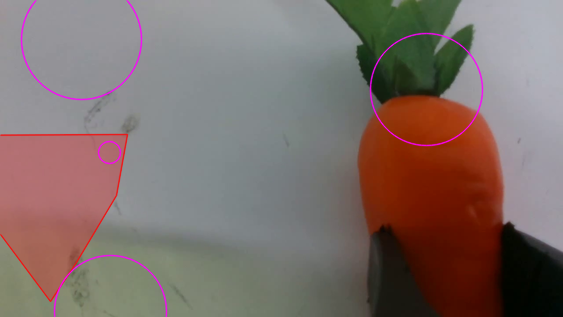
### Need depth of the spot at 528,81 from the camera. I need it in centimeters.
Looks like 15.9 cm.

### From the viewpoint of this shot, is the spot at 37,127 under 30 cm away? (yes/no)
Yes.

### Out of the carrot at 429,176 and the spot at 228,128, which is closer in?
the carrot at 429,176

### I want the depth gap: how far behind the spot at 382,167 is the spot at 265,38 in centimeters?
Something like 5.6 cm.

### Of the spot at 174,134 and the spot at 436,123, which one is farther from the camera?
The spot at 174,134 is deeper.

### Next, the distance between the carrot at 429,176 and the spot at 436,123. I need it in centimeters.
I'd say 1.6 cm.

